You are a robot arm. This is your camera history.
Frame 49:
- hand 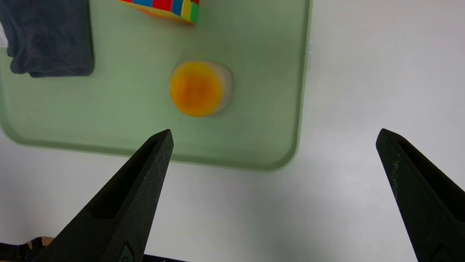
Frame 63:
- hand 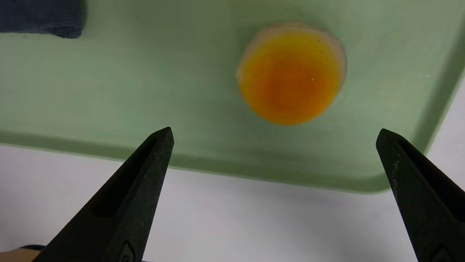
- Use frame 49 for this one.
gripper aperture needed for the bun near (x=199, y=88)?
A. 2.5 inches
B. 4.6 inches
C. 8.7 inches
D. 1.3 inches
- A. 2.5 inches
